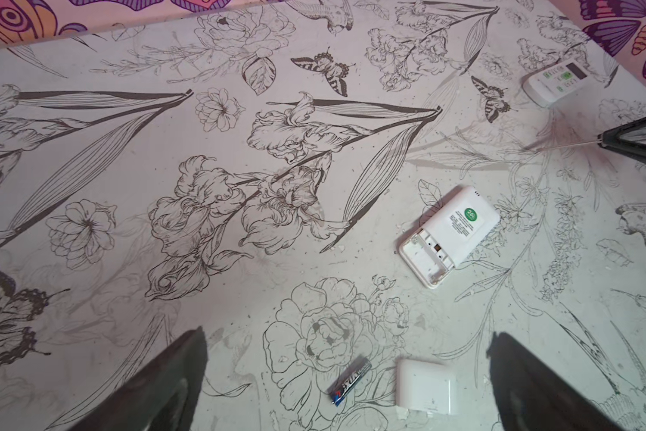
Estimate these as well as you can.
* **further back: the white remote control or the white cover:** the white remote control
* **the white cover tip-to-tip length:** 0.06 metres
